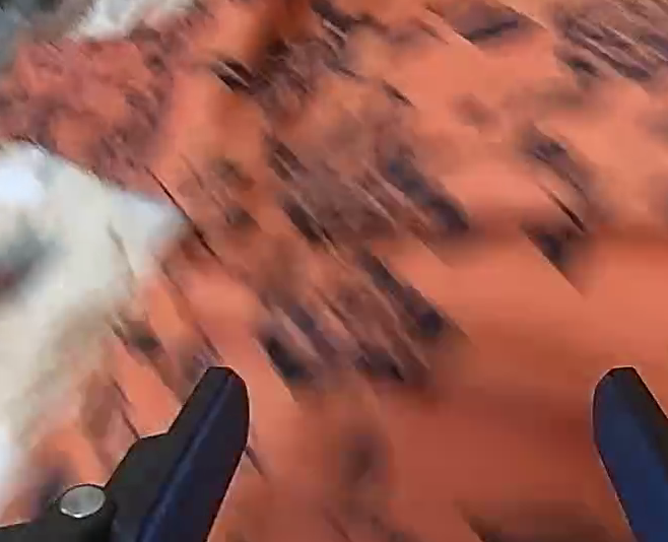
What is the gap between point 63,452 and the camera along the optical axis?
194 mm

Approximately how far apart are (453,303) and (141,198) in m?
0.17

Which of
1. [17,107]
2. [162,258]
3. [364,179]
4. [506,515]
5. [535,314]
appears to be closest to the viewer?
[506,515]

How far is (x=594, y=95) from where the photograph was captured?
0.17m

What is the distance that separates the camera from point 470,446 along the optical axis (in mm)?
133

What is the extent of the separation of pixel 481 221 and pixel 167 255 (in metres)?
0.12

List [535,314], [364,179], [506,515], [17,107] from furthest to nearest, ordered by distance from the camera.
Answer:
1. [17,107]
2. [364,179]
3. [535,314]
4. [506,515]

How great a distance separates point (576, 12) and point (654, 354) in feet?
0.44

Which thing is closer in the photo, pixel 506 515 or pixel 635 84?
pixel 506 515

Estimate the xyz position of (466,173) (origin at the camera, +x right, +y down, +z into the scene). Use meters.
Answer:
(0.039, -0.029, 0.181)

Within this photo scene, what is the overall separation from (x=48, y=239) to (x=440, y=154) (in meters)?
0.20

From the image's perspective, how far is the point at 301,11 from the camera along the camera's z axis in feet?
0.94

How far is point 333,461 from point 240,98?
167 mm

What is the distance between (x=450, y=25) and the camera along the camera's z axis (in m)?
0.22

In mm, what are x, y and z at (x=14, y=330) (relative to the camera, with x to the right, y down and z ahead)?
(-144, 29, 255)

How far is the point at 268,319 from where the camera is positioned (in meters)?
0.18

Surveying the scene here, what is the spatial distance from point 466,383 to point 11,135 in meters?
0.40

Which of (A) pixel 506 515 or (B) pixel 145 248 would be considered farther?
(B) pixel 145 248

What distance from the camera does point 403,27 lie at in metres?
0.24

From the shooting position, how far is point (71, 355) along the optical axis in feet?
0.74

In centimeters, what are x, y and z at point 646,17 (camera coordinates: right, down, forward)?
(10.5, -8.5, 17.9)

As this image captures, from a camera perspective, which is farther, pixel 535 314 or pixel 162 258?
pixel 162 258

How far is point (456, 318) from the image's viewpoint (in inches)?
5.97
